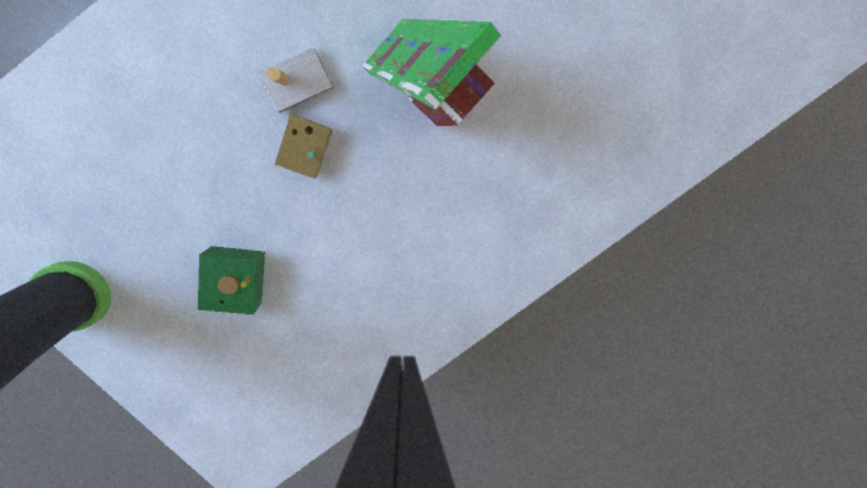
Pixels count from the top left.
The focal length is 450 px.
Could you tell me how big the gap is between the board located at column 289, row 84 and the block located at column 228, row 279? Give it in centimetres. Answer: 18 cm
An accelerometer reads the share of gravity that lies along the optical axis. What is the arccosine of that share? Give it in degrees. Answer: 16 deg
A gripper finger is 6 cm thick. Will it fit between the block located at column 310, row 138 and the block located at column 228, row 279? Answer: Yes
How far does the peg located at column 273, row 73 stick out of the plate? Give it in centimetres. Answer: 5 cm
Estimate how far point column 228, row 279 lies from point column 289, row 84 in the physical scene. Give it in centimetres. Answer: 25 cm
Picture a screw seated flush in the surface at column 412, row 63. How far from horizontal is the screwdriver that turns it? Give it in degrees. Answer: 18 deg
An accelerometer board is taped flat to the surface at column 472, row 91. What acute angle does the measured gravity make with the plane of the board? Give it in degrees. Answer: 90 deg
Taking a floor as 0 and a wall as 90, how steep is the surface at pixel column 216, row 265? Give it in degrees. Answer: 0 deg
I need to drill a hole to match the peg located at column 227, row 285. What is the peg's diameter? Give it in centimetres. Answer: 2 cm
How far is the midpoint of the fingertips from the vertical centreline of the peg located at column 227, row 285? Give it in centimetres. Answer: 23 cm
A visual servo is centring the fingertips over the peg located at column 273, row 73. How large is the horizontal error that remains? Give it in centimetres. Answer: 17 cm
